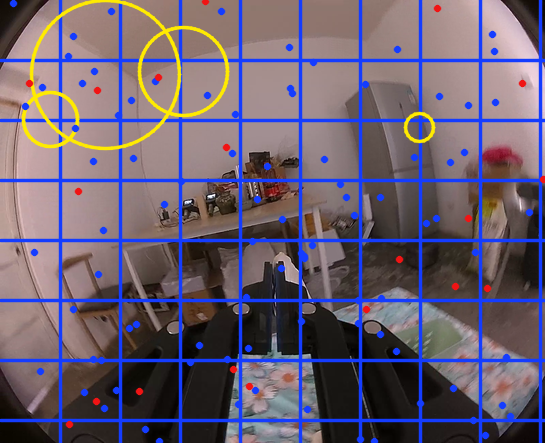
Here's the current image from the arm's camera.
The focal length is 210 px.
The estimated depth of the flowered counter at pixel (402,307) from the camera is 0.39 m.
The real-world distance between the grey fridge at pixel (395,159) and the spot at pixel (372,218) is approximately 0.76 m.
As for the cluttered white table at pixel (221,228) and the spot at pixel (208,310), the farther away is the spot at pixel (208,310).
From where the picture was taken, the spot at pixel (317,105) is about 2.12 m away.
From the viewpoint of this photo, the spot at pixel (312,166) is 2.19 m away.
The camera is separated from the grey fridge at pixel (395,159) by 1.64 m.
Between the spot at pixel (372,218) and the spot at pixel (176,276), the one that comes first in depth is the spot at pixel (176,276).
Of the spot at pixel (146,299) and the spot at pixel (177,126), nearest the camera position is the spot at pixel (146,299).
